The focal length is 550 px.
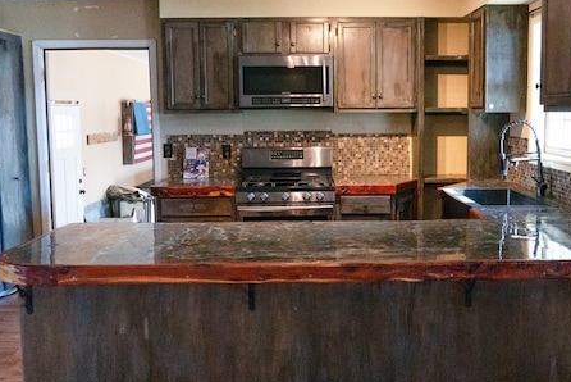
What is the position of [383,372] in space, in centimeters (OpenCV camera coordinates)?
(40, 73, 221)

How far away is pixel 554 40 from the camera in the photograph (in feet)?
8.68

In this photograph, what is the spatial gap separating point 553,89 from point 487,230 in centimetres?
87

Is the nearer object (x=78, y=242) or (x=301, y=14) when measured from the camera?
(x=78, y=242)

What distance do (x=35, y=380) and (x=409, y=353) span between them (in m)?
1.48

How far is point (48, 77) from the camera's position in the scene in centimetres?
498

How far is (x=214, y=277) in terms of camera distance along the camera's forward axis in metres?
1.97

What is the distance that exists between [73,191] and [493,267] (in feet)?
15.9

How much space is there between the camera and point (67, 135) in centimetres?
573

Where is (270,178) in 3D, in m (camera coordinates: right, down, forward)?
(-0.12, -0.10, 4.63)

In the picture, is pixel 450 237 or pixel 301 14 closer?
pixel 450 237

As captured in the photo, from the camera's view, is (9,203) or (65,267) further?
(9,203)

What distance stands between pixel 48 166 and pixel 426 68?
136 inches

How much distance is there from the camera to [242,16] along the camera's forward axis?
14.8 ft

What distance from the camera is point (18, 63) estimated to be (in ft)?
15.8

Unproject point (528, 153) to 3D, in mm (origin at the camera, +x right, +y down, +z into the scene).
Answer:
(1735, -269, 3786)

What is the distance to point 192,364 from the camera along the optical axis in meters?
2.23

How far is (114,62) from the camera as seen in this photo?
7.58 metres

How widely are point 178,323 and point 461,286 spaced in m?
1.12

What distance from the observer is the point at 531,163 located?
3.72m

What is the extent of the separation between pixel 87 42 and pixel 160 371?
354cm
